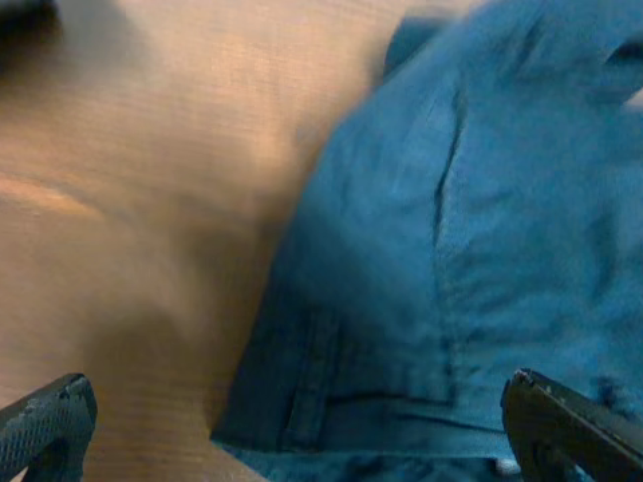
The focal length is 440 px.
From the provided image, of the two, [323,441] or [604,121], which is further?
[604,121]

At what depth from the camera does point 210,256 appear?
0.21 m

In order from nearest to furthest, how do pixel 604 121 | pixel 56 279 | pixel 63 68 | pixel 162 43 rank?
pixel 56 279 → pixel 63 68 → pixel 162 43 → pixel 604 121

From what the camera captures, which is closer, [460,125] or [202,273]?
[202,273]

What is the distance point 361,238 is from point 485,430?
4.37 inches

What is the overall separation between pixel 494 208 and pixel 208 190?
172 millimetres

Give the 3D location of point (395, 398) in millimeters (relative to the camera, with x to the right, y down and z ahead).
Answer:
(35, 75, 207)

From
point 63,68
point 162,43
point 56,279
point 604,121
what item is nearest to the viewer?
point 56,279

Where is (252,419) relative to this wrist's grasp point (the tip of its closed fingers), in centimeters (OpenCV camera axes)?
(-2.4, 4.1, 8.4)

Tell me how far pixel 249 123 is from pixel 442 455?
19.9cm

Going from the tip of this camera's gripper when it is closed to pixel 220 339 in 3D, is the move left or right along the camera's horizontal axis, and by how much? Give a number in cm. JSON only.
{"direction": "left", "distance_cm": 4.0}

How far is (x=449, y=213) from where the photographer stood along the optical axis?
0.26 m

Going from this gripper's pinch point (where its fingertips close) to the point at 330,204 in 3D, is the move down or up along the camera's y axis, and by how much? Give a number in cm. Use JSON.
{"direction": "up", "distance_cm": 5.4}

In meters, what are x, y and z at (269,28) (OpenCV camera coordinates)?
(-0.035, -0.145, 0.294)

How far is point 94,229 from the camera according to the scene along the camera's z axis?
0.649 feet

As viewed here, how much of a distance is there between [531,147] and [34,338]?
30.7cm

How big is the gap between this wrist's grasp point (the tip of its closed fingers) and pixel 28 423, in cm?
5.1

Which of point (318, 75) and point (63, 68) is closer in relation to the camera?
point (63, 68)

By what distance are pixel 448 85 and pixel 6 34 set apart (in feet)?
0.88

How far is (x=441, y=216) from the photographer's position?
0.850ft

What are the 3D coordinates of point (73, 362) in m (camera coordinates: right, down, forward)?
(-0.101, 0.049, 0.171)

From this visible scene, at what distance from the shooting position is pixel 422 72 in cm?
28.6

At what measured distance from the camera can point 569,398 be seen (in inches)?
3.20

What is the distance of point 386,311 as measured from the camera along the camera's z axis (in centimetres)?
22.7

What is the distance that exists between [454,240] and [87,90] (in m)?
0.22

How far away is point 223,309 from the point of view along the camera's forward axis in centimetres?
19.8

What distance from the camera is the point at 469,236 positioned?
26.0cm
